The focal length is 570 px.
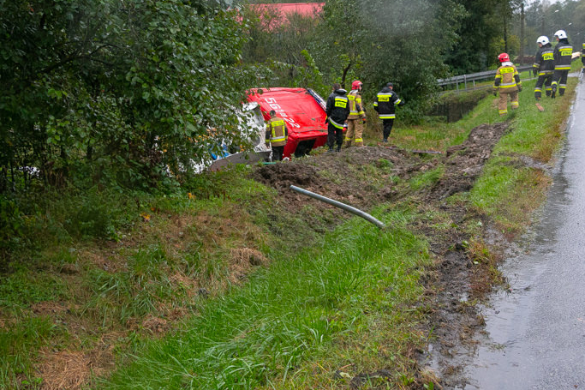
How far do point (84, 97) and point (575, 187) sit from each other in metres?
6.66

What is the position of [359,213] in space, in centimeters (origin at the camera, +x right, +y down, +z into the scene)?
(79, 22, 677)

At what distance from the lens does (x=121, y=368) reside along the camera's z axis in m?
5.59

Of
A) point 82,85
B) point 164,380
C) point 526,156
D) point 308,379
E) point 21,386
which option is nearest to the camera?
point 308,379

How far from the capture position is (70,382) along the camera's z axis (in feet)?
18.2

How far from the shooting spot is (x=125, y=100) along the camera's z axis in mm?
7183

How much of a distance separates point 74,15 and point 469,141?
1003cm

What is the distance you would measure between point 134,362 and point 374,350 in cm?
270

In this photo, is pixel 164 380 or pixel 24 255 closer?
pixel 164 380

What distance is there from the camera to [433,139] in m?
18.6

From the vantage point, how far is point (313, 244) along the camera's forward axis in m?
8.75

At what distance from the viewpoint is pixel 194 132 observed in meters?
6.47

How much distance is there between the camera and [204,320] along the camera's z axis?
6.17 metres

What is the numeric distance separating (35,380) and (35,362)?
239 millimetres

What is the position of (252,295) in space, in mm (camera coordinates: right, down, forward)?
(-449, 1114, 6327)

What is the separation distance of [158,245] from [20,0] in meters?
3.51

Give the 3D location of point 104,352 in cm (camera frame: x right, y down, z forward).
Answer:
(-204, 170, 609)

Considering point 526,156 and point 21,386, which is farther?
point 526,156

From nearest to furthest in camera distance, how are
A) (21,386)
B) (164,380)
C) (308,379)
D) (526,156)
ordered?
(308,379)
(164,380)
(21,386)
(526,156)

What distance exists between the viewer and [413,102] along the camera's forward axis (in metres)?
23.0

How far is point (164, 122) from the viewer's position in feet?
20.1

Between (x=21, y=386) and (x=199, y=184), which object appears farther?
(x=199, y=184)

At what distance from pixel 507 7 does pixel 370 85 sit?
19.0 m
